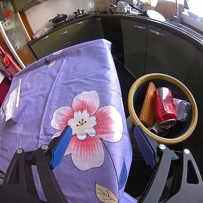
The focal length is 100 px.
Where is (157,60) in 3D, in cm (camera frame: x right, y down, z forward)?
(42.7, -31.5, 59.8)

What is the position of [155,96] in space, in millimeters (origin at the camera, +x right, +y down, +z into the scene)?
(161, -15, 252)

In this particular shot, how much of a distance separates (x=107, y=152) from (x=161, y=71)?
720 mm

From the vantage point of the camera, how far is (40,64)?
40.6 cm

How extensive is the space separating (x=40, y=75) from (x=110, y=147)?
400mm

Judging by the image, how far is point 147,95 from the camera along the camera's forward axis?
11.17 inches

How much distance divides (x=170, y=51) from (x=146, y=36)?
248mm

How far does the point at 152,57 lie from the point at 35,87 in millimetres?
799

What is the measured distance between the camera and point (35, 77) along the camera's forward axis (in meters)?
0.35

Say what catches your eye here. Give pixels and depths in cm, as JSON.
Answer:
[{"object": "yellow-rimmed bin", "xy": [162, 140], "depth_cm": 17.2}, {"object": "red can", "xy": [164, 107], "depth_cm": 21.1}]

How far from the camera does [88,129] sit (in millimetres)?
179

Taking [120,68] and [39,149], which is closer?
[39,149]

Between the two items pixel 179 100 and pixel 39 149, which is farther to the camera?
pixel 179 100

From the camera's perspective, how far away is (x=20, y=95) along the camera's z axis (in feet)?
1.02

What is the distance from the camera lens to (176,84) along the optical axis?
0.26m

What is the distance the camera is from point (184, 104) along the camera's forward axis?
8.09 inches

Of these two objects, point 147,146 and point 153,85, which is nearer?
point 147,146

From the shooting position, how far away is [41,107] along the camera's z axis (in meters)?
0.24
